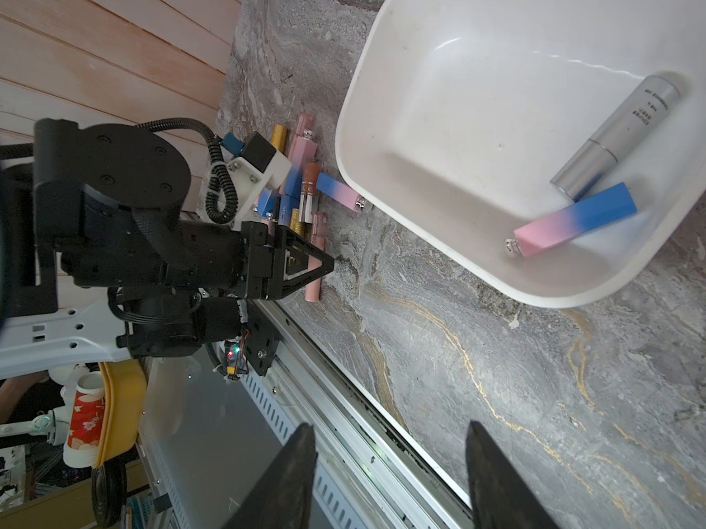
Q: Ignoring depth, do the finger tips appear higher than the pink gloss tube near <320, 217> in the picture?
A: No
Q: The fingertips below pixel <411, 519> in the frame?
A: No
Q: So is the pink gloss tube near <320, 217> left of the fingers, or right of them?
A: Left
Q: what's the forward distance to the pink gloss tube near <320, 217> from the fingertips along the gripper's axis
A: 11.5in
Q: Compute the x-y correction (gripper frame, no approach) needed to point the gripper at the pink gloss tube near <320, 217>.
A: Left: 3.6in; down: 1.0in
